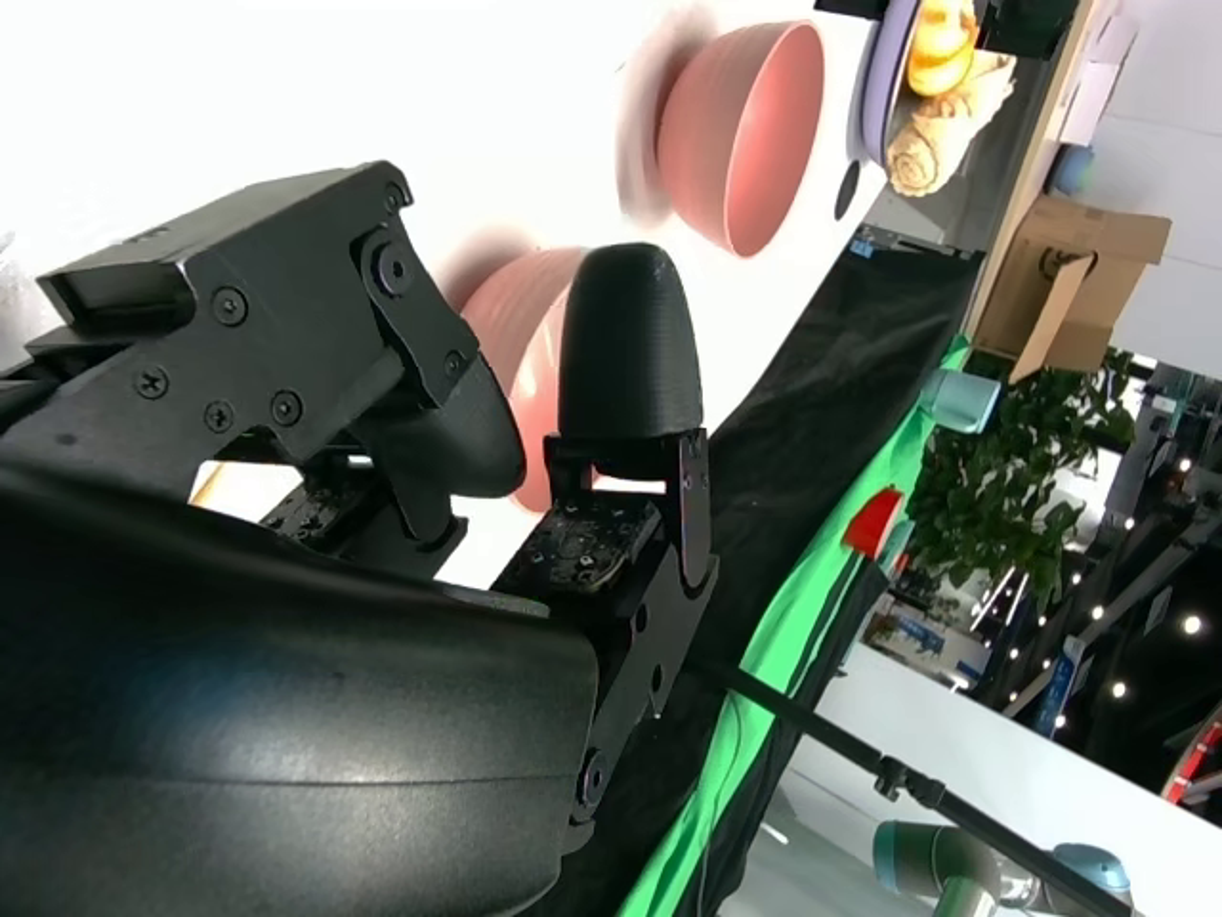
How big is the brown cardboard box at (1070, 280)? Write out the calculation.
Real size: about 34.9 cm
Edge pixels: (1022, 377), (1104, 213)
Size in pixels = sqrt((1104 - 1022)^2 + (377 - 213)^2) = 183 px
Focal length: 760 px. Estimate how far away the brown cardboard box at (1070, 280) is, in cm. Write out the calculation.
Depth = focal length * real size / size in pixels = 760 * 34.9 / 183 = 144.9 cm
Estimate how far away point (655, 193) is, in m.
0.430
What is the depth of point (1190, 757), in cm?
367.1
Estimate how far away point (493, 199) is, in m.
0.312
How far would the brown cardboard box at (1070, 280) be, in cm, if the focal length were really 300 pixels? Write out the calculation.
Depth = focal length * real size / size in pixels = 300 * 34.9 / 183 = 57.2 cm
